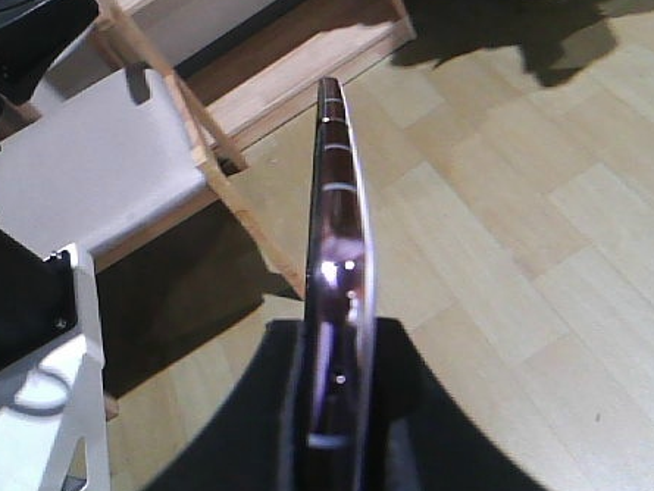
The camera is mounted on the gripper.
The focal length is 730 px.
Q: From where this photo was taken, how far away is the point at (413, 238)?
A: 1.444 m
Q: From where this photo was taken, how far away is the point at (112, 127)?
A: 1.304 m
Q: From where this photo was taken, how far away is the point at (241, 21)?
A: 1.904 m
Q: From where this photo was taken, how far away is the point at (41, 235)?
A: 1.205 m
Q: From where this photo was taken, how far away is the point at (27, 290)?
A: 0.550 m
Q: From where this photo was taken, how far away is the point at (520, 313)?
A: 1.271 m
